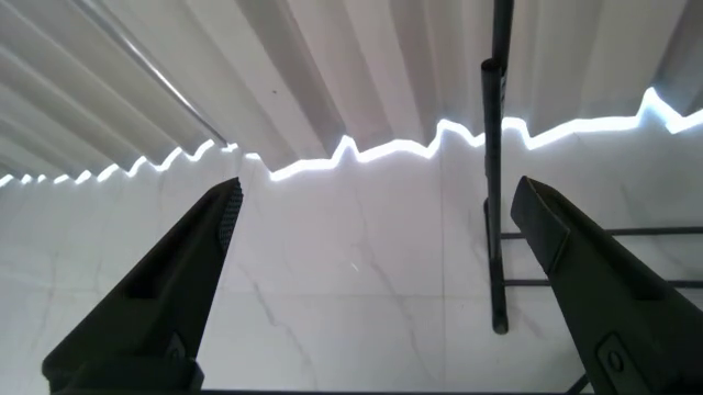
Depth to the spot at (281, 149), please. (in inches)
53

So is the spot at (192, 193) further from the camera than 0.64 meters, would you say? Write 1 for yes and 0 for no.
1

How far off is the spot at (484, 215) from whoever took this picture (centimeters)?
110

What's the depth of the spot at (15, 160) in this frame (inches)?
65

